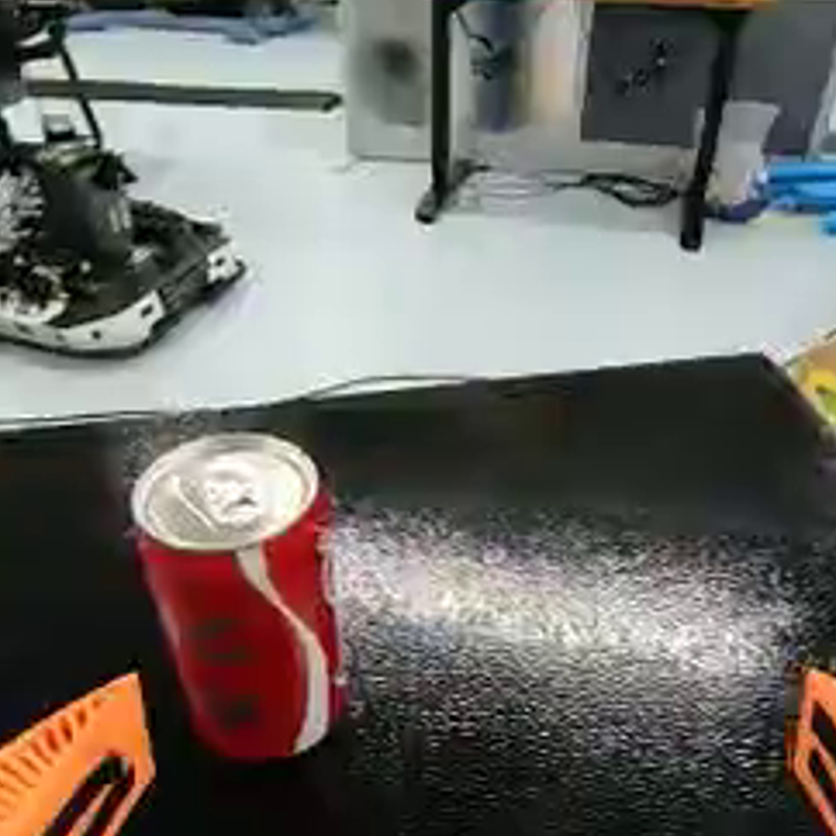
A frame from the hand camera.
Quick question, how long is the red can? 0.114 m
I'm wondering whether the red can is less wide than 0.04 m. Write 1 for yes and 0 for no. 0
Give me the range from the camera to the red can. 0.252 m
